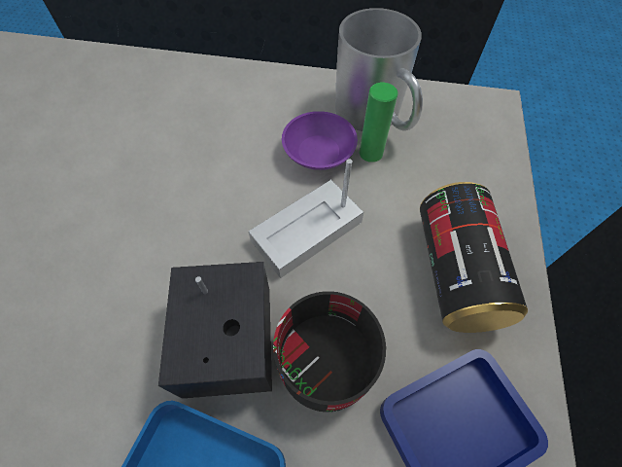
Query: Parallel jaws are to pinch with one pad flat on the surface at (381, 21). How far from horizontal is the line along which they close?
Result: ~0°
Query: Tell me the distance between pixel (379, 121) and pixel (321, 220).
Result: ~11.5 centimetres
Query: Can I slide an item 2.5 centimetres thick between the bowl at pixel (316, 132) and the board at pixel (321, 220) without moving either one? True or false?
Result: False
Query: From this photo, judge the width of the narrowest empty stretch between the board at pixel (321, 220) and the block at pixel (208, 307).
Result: ~1.5 centimetres
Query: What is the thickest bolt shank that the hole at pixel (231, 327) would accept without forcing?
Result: ~1.3 centimetres
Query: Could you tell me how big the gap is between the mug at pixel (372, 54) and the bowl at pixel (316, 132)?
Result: ~1.3 centimetres
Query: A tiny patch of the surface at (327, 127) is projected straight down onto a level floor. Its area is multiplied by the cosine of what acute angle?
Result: ~47°
